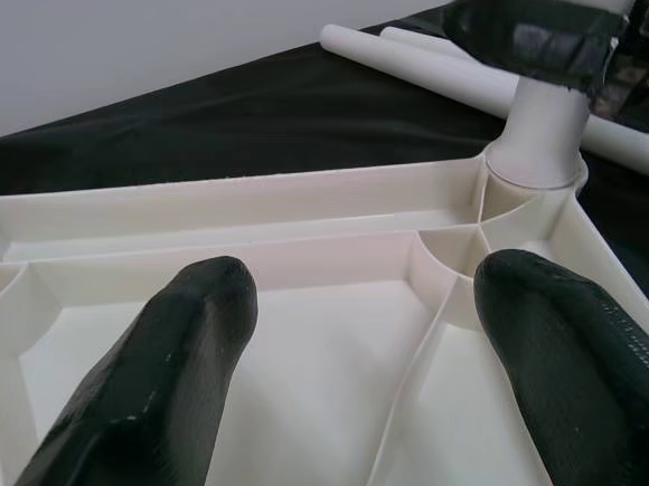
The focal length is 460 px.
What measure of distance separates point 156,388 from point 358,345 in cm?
13.2

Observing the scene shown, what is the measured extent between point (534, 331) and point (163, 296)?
2.48 inches

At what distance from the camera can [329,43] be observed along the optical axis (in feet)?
1.527

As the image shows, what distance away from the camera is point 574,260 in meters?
0.205

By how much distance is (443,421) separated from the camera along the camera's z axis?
6.34 inches

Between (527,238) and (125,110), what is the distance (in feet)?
1.123

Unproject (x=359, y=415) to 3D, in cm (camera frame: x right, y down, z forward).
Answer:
(1.2, 6.1, 16.2)

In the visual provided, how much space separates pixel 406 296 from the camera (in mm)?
202

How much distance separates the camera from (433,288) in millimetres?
192

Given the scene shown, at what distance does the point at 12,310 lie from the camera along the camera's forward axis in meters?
0.178

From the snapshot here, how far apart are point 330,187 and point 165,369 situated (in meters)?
0.179

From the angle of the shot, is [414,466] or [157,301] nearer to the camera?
[157,301]

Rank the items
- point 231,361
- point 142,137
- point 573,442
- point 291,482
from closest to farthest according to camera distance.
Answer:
1. point 573,442
2. point 231,361
3. point 291,482
4. point 142,137

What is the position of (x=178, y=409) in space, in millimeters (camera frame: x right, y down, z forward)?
(-20, 22, 62)

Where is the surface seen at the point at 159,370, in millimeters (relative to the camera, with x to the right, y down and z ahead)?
(-22, 17, 61)

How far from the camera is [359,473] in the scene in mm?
150

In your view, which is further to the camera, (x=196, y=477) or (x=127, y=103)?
(x=127, y=103)

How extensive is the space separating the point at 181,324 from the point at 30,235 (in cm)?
21.2

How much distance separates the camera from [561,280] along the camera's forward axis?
0.251ft

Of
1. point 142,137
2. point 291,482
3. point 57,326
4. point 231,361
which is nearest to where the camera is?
point 231,361

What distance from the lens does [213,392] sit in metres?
0.078
